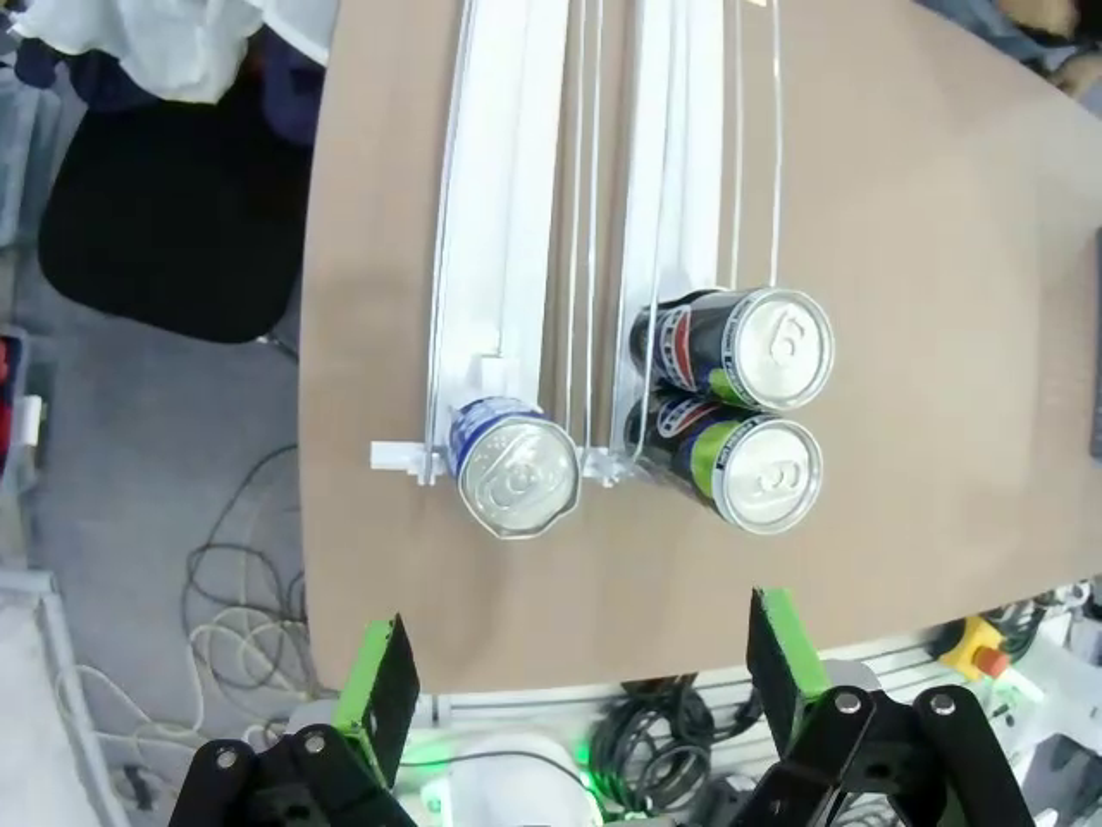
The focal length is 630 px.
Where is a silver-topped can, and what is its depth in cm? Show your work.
Position in the image: (751, 464)
Endpoints: (707, 504), (738, 409)
Span in pixels = √((738 − 707)² + (504 − 409)²) = 100 px
Physical span ≈ 4.7 cm
Depth = focal length × physical span ÷ span in pixels = 630 × 4.7 ÷ 100 = 29.6 cm
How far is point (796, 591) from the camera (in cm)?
46.1
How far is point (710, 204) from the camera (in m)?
0.391
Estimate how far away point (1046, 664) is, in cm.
67.8
